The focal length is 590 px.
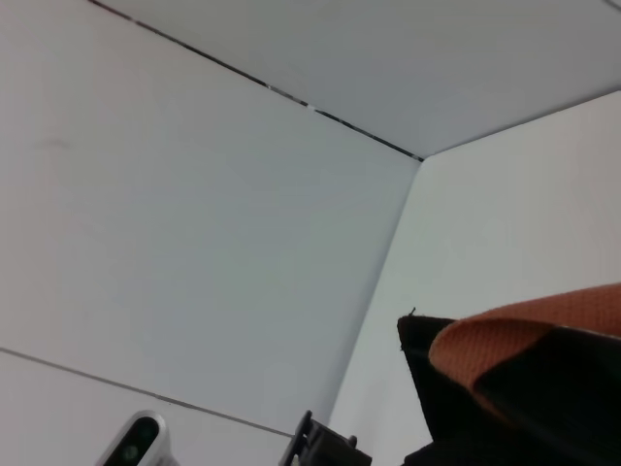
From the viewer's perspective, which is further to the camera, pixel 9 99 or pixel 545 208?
pixel 9 99

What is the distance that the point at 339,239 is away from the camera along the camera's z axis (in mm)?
756

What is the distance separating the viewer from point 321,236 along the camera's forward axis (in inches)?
29.51

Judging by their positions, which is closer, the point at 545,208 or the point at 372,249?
the point at 545,208

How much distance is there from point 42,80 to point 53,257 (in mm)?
197

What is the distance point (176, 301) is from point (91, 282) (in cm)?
9.6

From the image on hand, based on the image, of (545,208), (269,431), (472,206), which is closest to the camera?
(545,208)

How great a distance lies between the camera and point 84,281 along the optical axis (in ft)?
2.185

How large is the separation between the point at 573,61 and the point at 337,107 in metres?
0.304

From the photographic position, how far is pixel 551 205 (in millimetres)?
506

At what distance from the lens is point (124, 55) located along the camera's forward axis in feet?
2.234

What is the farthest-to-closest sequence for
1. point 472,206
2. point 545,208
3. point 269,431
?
point 269,431
point 472,206
point 545,208

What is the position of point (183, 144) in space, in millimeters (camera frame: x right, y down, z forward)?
(-158, -108, 700)

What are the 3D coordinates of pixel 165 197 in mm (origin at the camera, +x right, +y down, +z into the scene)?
(-178, -44, 693)

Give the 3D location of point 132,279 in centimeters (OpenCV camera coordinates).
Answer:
(-21.3, 5.1, 68.1)

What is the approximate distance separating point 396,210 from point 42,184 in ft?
1.406

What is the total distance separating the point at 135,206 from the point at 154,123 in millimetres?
99

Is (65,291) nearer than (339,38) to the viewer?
No

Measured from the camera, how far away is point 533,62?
0.505 m

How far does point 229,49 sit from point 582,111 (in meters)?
0.385

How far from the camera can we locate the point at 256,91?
72.6 cm

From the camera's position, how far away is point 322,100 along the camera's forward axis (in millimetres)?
721

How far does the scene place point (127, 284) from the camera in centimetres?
67.9
